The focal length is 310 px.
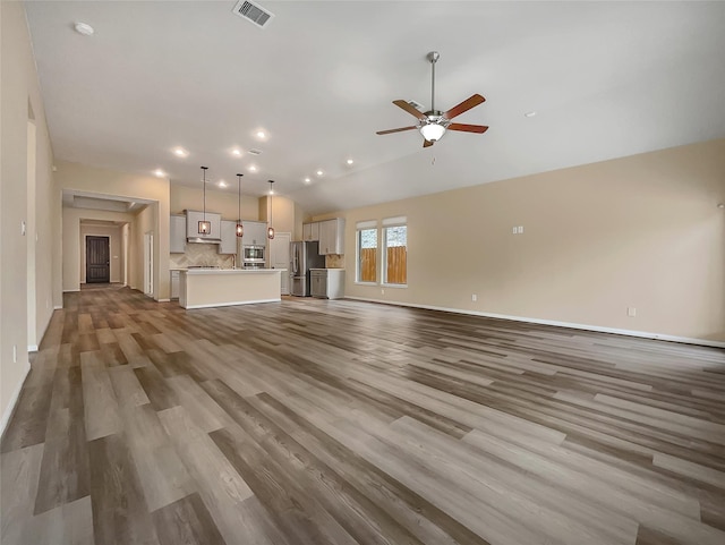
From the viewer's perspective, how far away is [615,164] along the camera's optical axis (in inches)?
201

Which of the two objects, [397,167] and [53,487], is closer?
[53,487]

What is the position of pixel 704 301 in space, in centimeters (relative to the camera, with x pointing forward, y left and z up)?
(440, -485, -42)

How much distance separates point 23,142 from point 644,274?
25.3 feet

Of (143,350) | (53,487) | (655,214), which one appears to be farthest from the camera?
(655,214)

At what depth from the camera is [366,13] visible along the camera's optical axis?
2738 mm

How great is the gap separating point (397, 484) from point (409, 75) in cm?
397

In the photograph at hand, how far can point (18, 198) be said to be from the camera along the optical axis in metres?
2.48

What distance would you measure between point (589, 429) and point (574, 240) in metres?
4.39

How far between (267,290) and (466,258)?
17.1ft

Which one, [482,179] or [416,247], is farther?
[416,247]

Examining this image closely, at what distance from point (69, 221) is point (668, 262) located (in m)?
15.9

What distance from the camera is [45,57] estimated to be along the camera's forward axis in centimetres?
339

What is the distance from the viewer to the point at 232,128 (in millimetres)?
5145

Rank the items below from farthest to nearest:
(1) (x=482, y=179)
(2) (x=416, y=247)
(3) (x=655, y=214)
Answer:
(2) (x=416, y=247)
(1) (x=482, y=179)
(3) (x=655, y=214)

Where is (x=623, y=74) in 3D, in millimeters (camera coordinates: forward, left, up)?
(3652, -3079, 2337)

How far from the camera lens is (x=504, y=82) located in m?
3.78

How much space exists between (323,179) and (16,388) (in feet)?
23.5

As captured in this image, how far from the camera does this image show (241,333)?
15.5 feet

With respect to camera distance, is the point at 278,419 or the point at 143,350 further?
the point at 143,350

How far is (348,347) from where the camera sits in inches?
159

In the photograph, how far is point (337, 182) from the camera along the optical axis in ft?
28.3

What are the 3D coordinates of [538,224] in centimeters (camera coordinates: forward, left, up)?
(592, -337, 91)
